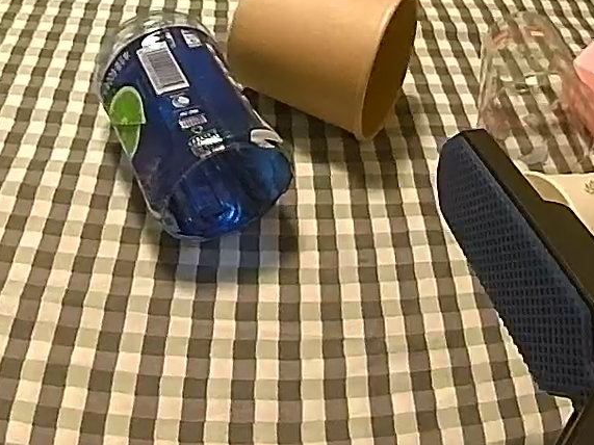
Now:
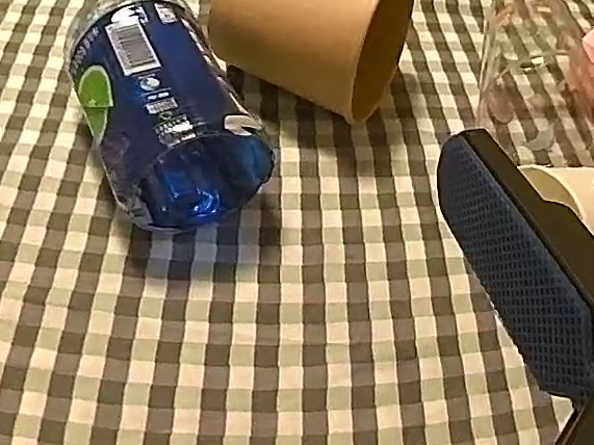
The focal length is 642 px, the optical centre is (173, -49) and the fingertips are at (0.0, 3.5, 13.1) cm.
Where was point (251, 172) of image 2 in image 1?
[270, 184]
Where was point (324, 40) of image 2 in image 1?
[333, 63]
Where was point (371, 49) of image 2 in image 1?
[379, 72]
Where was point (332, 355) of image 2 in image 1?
[349, 348]
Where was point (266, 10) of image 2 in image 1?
[280, 37]
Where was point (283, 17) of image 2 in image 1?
[295, 43]
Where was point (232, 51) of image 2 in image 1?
[248, 75]
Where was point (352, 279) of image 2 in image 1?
[366, 280]
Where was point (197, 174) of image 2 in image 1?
[219, 187]
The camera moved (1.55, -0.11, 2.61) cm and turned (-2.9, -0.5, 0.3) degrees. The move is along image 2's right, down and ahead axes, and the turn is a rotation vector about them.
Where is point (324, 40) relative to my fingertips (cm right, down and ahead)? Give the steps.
In image 1: (333, 63)
Lens distortion: too large to triangulate
Depth by eye: about 29.3 cm
Right of the camera: about 7.1 cm
Down from the camera: about 4.1 cm
From the fingertips = (right, down, depth) - fingertips = (7.1, 4.1, 29.3) - (0.0, 3.5, 13.1) = (7.1, 0.6, 16.2) cm
If I closed now, would that point be between the fingertips? no
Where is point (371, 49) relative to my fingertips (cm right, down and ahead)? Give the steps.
In image 1: (379, 72)
Lens distortion: too large to triangulate
Depth by eye: about 35.1 cm
Right of the camera: about 11.3 cm
Down from the camera: about 5.6 cm
From the fingertips = (right, down, depth) - fingertips = (11.3, 5.6, 35.1) - (0.0, 3.5, 13.1) = (11.3, 2.1, 22.0) cm
If I closed now, would that point be between the fingertips? no
